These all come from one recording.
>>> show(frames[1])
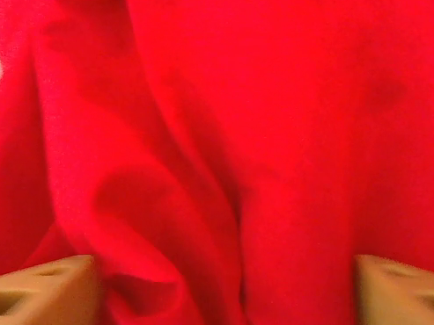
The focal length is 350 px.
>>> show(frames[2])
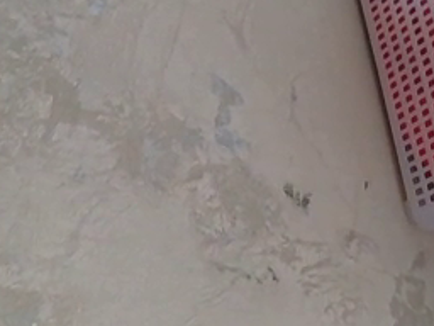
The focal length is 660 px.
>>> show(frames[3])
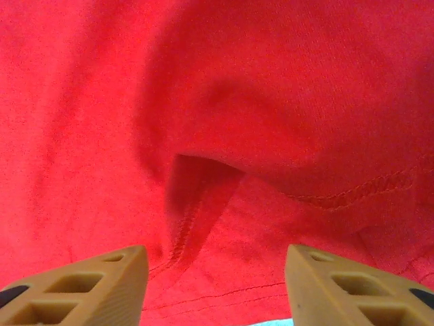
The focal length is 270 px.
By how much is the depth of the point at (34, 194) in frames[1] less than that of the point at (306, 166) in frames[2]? 40.9 cm.
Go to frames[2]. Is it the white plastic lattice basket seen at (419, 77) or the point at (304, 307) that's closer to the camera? The point at (304, 307).
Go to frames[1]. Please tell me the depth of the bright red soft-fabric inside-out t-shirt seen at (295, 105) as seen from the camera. 8.6 cm.
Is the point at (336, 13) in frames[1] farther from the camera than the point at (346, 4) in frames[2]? No.
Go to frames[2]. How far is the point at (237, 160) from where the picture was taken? 46.1 cm.
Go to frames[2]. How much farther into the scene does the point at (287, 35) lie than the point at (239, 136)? 9.4 cm.
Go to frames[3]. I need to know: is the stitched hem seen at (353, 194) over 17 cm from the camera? No.
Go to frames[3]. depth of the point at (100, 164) 14.9 cm.
